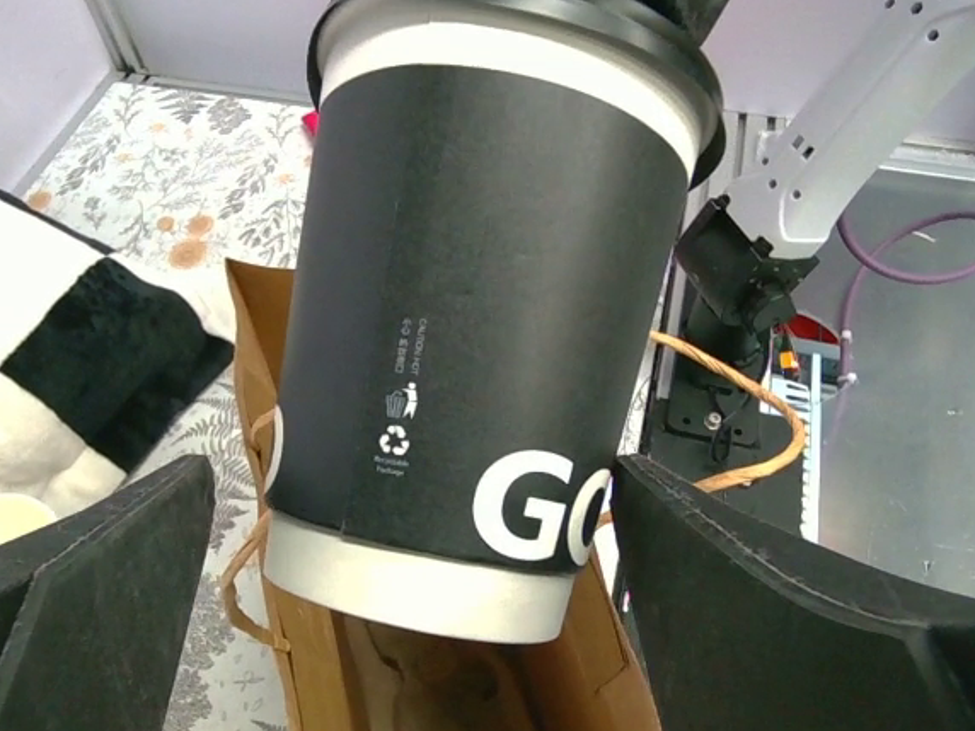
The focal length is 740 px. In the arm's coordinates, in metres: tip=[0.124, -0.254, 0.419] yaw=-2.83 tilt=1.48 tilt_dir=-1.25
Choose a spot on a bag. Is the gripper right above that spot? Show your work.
Bag: pixel (409, 701)
Spot straight below the gripper: (415, 461)
Gap right in the picture ~ -0.039 m
Gap up in the picture ~ 0.024 m, after correcting for the viewing angle (in raw pixels, the point is below the landing spot)
Picture right, in the arm's axes = (cos(yaw), sin(yaw)) = (cos(-2.83), sin(-2.83)) = (-0.952, -0.307)
Picture up, in the arm's axes = (-sin(yaw), cos(yaw)) = (0.307, -0.952)
Move = gap right * picture right + gap up * picture up = -0.039 * (-0.952, -0.307) + 0.024 * (0.307, -0.952) = (0.044, -0.011) m
Target = tip + move = (0.124, -0.254) + (0.044, -0.011) = (0.168, -0.265) m
Length of the move = sqrt(0.044**2 + (-0.011)**2) = 0.045 m
Lined up (within 0.02 m)? 0.045 >= 0.02, so no
